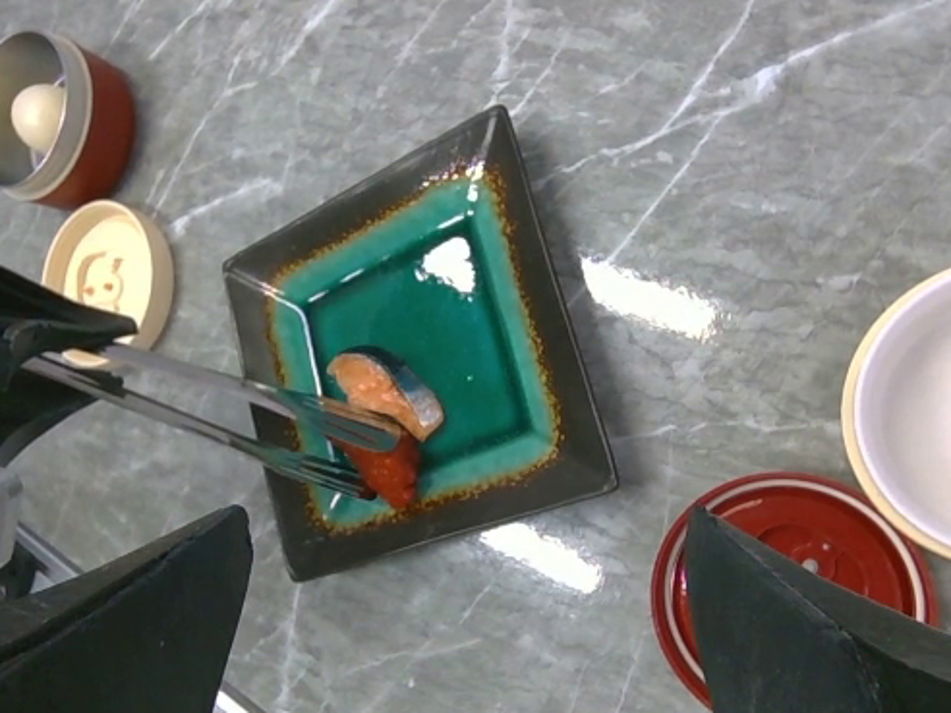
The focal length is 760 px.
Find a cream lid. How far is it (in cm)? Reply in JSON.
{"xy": [111, 267], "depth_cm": 54.4}
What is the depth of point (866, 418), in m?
0.293
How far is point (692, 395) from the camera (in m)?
0.369
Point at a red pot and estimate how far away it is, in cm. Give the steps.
Pixel: (86, 145)
Endpoints: (26, 199), (77, 45)
Apparent size = sqrt((77 - 26)**2 + (199 - 45)**2) = 162 px
Physical size ~ 10.9 cm
Depth = focal length * physical size / apparent size = 760 * 10.9 / 162 = 51.1 cm
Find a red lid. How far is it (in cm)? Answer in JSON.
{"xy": [845, 538], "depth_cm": 33.0}
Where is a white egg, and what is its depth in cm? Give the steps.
Pixel: (37, 109)
Endpoints: (33, 153), (40, 84)
Apparent size = sqrt((40 - 33)**2 + (153 - 84)**2) = 69 px
Physical size ~ 5.1 cm
Depth = focal length * physical size / apparent size = 760 * 5.1 / 69 = 56.2 cm
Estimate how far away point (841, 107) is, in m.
0.343
